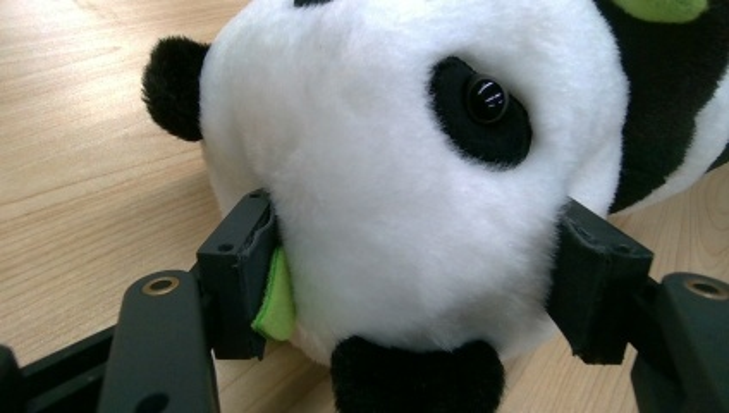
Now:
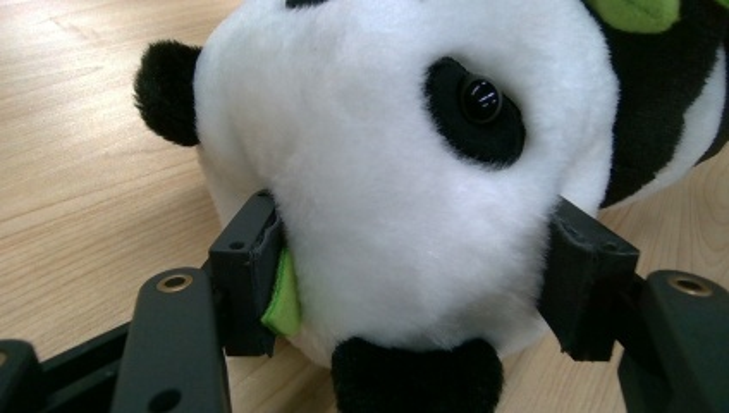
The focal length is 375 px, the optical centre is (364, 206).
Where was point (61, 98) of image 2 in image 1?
[80, 78]
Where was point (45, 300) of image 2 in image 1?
[69, 276]
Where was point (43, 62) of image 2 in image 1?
[62, 40]
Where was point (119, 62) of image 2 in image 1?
[137, 43]
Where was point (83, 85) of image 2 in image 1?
[102, 65]
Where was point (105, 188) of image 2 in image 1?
[125, 169]
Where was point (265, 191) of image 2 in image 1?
on the gripper
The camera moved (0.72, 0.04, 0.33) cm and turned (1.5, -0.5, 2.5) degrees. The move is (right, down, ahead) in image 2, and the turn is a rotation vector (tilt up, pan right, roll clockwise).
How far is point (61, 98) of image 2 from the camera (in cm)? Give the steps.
Same point in image 1: (80, 78)
Lens distortion: small
Without the rotation = (80, 78) rotated by (-1.5, 0.5, -2.5) degrees = (82, 102)
Disparity in x = 82 - 61 = 21 px
Pixels from centre = 82 - 364 = -282 px
Depth = (focal length * move right - pixels from centre * move ahead) / disparity = (375 * 0.72 - (-282) * 0.33) / 21 = (270 - (-93.06)) / 21 = 363.06 / 21 = 17.3 cm
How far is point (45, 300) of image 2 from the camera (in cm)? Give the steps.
Same point in image 1: (69, 276)
Lens distortion: small
Without the rotation = (69, 276) rotated by (-1.5, 0.5, -2.5) degrees = (76, 298)
Disparity in x = 76 - 45 = 31 px
Pixels from centre = 76 - 364 = -288 px
Depth = (focal length * move right - pixels from centre * move ahead) / disparity = (375 * 0.72 - (-288) * 0.33) / 31 = (270 - (-95.04)) / 31 = 365.04 / 31 = 11.8 cm
